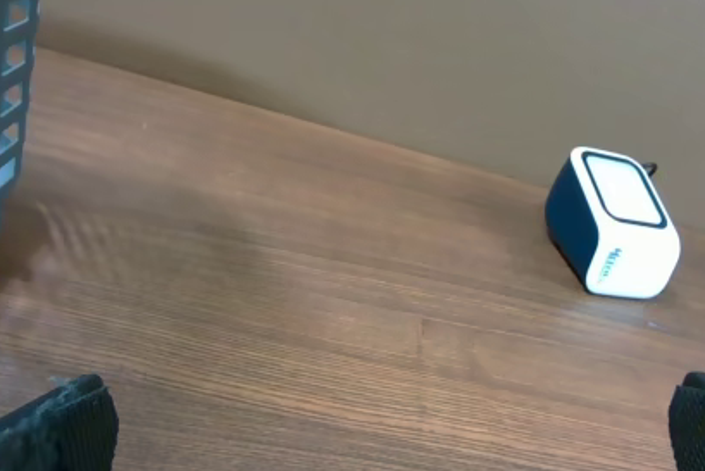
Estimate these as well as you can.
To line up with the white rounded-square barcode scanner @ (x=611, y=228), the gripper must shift right.
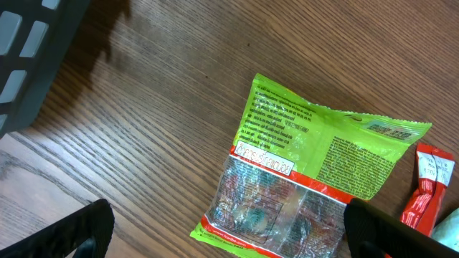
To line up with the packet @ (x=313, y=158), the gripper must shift right.
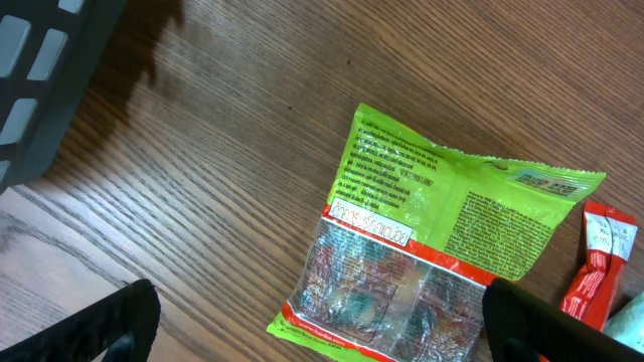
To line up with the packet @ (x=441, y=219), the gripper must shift right.
